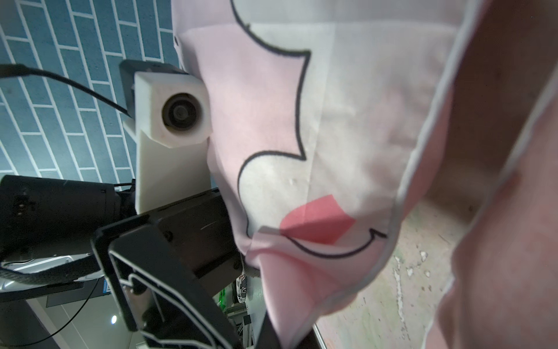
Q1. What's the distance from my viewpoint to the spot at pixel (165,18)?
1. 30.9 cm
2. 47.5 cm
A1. 2

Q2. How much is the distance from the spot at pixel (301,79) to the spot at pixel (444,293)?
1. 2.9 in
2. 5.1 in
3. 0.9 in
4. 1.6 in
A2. 2

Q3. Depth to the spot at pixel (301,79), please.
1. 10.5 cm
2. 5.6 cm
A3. 2

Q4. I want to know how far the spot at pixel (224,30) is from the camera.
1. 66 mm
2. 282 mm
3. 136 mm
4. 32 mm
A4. 1

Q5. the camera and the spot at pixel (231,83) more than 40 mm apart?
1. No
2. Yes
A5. 2

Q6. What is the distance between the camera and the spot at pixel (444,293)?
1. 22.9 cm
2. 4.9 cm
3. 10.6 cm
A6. 3

